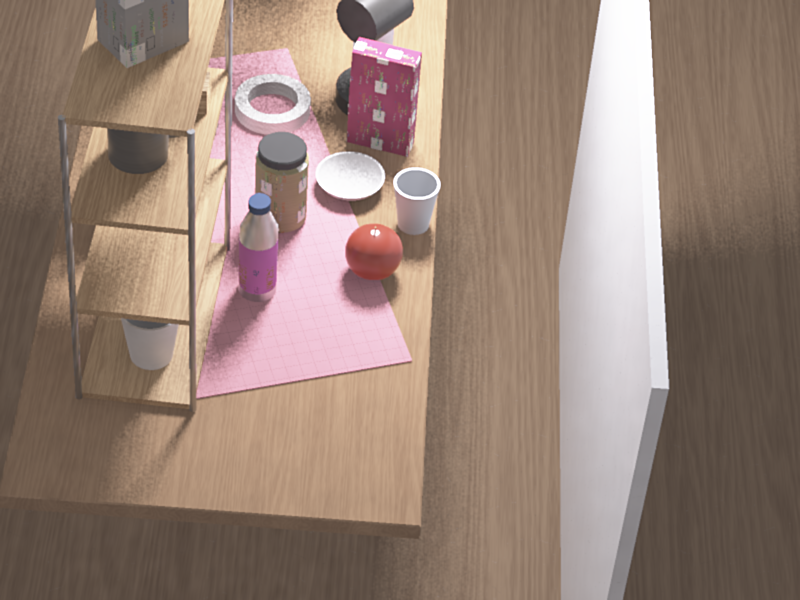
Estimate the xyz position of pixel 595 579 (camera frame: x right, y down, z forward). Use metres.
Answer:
(0.267, 0.381, 3.031)

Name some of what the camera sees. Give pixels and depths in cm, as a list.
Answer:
- box [383, 96]: 322.4 cm
- cup [415, 199]: 311.5 cm

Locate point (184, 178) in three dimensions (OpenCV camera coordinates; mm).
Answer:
(-266, -150, 2746)

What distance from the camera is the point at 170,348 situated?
2.931m

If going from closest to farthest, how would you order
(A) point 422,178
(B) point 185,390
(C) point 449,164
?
(B) point 185,390 → (A) point 422,178 → (C) point 449,164

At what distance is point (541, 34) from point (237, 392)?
69.67 inches

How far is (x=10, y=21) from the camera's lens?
4.432 metres

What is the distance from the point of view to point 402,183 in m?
3.162

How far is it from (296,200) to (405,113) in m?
0.234

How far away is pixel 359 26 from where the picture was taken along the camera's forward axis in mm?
3228

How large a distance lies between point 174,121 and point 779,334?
5.514ft

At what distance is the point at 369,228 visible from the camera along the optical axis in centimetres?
307.1

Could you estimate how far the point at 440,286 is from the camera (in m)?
3.982

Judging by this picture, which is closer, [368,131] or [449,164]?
[368,131]

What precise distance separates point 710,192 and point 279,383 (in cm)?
148.7

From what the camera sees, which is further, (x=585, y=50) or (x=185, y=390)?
(x=585, y=50)

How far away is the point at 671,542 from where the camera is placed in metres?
3.603

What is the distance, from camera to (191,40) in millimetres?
2686
